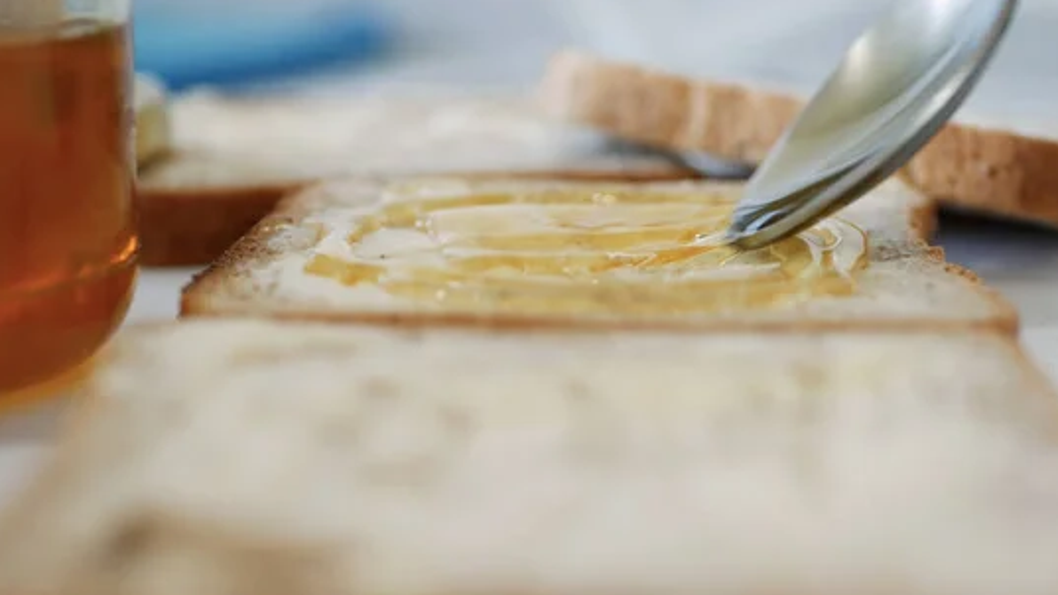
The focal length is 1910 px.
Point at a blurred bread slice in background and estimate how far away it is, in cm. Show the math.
Location: (343, 144)
Endpoints: (142, 180), (690, 172)
Apparent size = √((690 − 142)² + (180 − 172)²) = 548 px
Actual size ≈ 10.0 cm
Depth = focal length × actual size ÷ apparent size = 1910 × 10.0 ÷ 548 = 34.9 cm
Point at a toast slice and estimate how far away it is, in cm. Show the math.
Location: (584, 261)
Endpoints: (211, 266), (1009, 308)
Apparent size = √((1009 − 211)² + (308 − 266)²) = 799 px
Actual size ≈ 10.4 cm
Depth = focal length × actual size ÷ apparent size = 1910 × 10.4 ÷ 799 = 24.9 cm
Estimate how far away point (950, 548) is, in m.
0.19
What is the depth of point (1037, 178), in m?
0.31
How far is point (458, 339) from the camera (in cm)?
22.5
